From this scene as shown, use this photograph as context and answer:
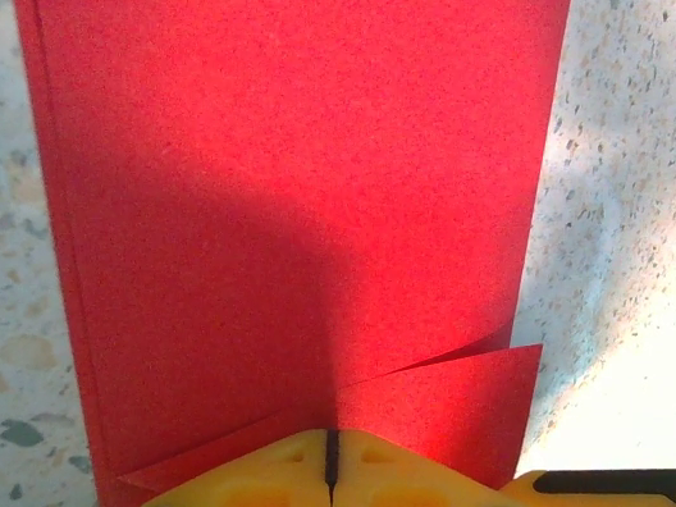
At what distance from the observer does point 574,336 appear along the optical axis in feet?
0.492

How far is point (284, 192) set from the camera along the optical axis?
7.2 cm

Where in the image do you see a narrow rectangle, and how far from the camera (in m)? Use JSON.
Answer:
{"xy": [300, 159], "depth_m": 0.072}

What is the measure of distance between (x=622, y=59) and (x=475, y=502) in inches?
4.35

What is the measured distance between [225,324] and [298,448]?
2.5 cm

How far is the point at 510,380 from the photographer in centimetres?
12.8

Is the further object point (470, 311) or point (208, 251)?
point (470, 311)

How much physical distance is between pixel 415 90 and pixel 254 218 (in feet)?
0.114

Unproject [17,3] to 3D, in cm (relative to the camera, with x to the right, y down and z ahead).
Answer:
(-3.1, -2.4, 4.8)

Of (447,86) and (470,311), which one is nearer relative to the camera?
(447,86)

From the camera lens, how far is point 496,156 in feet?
0.329

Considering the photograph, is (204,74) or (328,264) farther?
(328,264)

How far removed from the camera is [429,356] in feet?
0.343

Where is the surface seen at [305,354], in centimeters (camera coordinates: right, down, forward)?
(-0.5, 1.7, 8.3)

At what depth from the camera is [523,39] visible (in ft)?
0.315

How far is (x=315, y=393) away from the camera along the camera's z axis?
87 mm

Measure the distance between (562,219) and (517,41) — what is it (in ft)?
0.161

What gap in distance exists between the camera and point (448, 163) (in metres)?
0.092
